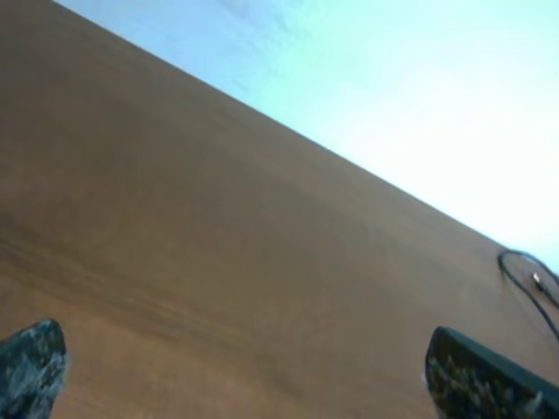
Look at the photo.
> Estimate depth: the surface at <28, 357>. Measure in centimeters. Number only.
7.5
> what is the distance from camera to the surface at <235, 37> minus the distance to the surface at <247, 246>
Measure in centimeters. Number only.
15.5
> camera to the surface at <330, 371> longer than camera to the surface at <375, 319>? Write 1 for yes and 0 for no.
0
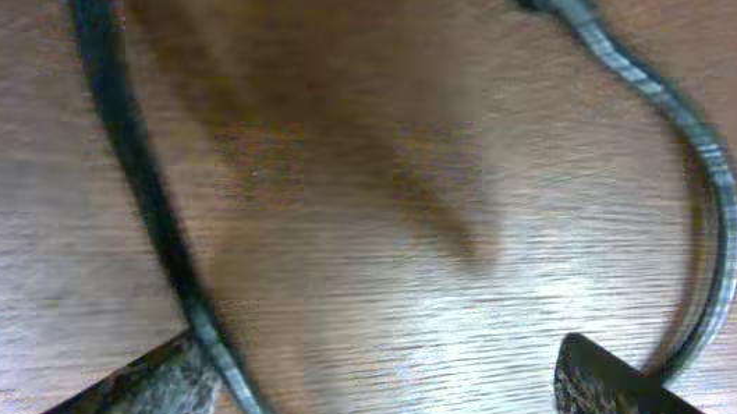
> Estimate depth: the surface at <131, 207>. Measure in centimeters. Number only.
8.7
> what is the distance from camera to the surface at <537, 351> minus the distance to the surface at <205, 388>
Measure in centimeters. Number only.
2.7
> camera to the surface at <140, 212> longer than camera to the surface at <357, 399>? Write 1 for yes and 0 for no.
0
